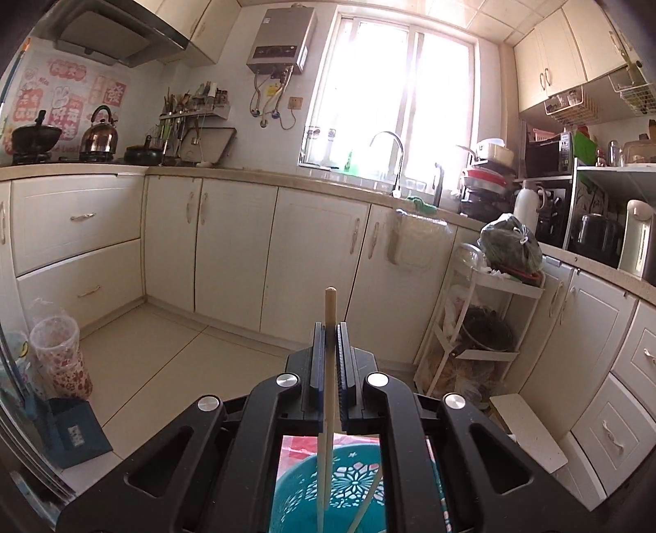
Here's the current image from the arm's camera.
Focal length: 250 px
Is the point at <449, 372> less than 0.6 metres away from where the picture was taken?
no
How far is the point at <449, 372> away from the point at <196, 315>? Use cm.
121 centimetres
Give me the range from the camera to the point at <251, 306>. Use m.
1.11 metres
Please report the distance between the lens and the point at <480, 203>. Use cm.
117 centimetres
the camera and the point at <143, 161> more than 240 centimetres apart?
no
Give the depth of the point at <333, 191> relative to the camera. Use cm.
95 centimetres
